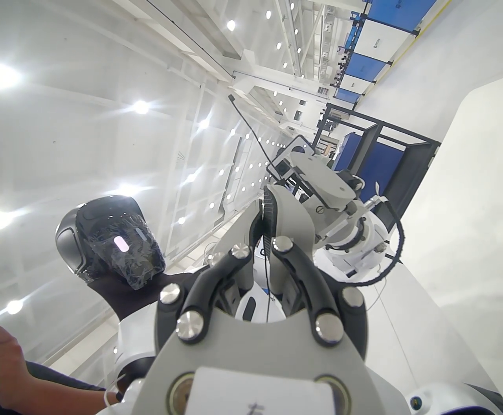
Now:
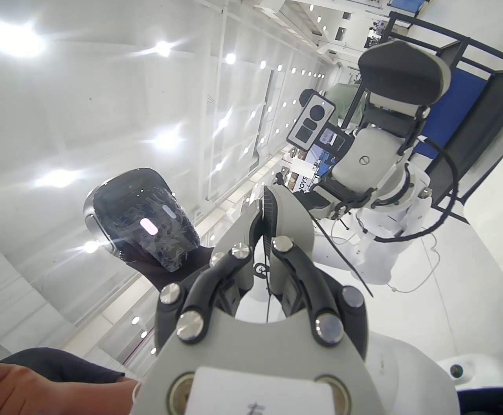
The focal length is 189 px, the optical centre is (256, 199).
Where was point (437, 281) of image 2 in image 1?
[392, 325]
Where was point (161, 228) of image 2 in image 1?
[133, 246]
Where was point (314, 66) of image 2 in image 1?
[277, 137]
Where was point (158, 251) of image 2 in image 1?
[126, 267]
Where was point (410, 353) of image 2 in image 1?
hidden
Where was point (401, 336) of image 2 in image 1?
hidden
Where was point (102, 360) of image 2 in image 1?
out of view
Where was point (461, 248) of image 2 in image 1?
[406, 290]
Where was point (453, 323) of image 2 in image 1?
[412, 363]
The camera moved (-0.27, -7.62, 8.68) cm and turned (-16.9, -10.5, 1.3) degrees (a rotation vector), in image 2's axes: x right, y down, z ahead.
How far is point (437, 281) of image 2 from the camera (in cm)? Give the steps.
In image 1: (392, 325)
Lens distortion: too large to triangulate
Depth ≈ 131.8 cm
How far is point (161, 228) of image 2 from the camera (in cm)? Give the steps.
In image 1: (133, 246)
Lens distortion: too large to triangulate
Depth ≈ 37.2 cm
